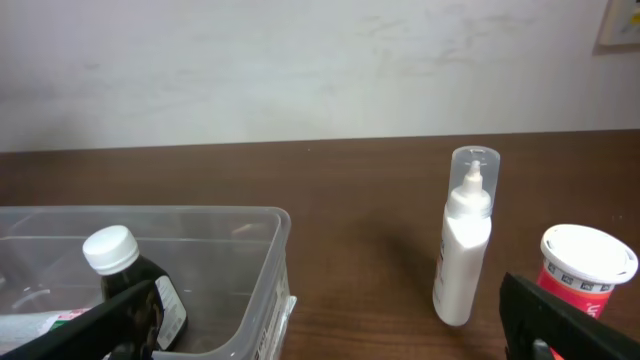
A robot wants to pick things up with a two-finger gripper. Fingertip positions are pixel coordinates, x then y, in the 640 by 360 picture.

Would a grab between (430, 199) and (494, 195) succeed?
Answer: Yes

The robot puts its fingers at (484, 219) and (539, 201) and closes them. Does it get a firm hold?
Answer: No

